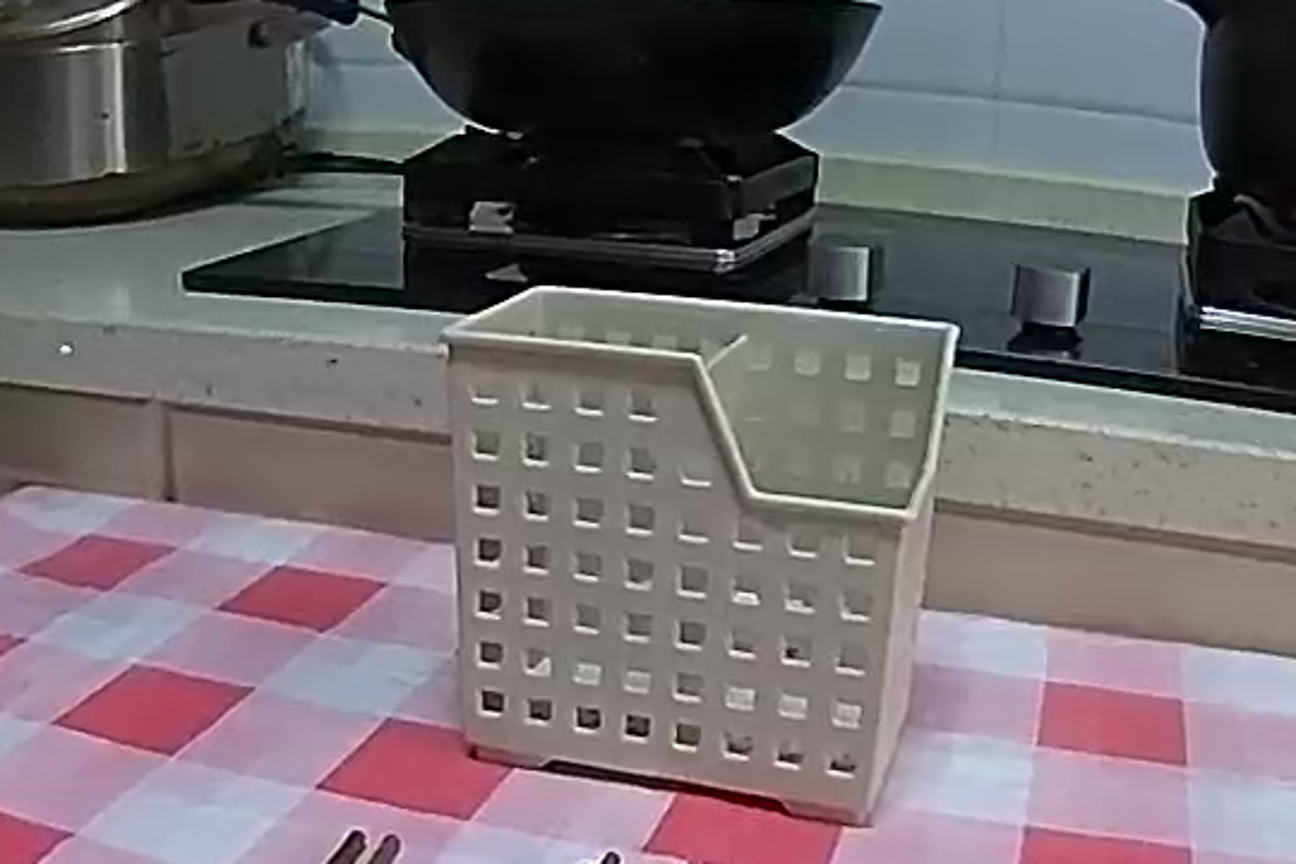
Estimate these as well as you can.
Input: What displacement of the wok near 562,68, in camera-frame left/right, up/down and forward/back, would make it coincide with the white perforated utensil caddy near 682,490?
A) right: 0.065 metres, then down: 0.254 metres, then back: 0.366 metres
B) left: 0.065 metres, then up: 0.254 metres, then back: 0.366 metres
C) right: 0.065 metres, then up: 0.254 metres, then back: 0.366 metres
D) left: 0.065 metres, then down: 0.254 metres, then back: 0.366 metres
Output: A
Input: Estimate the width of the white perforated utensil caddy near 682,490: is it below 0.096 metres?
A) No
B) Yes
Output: A
